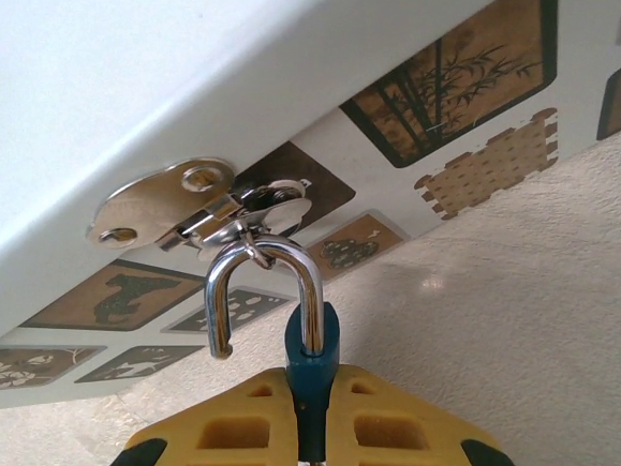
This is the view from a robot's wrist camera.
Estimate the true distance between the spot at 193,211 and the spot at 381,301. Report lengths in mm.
65 millimetres.

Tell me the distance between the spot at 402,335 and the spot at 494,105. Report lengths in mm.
62 millimetres.

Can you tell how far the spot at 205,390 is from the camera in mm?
136 millimetres.

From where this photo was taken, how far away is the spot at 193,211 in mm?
65 millimetres.

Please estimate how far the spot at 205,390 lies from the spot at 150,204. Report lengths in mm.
95 millimetres.

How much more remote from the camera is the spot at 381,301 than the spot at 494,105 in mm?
42 millimetres.

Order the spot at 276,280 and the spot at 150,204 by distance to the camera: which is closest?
The spot at 150,204.

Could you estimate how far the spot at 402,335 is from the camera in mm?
109 millimetres.

